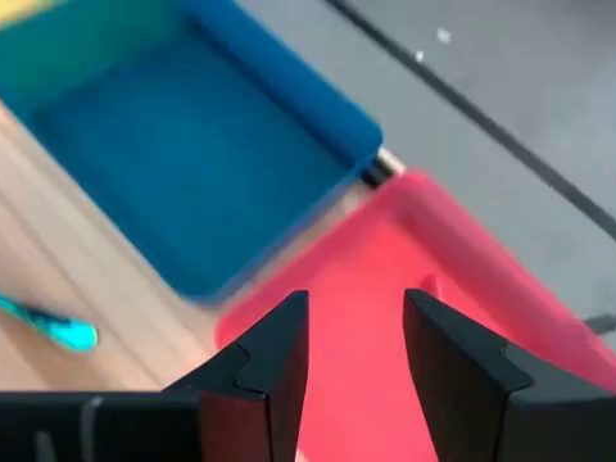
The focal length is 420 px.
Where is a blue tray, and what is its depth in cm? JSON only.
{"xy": [209, 140], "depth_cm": 35.5}
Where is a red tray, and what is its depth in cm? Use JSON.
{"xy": [411, 243], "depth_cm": 34.1}
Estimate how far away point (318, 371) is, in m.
0.297
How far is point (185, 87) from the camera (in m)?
0.372
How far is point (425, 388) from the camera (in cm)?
9.0
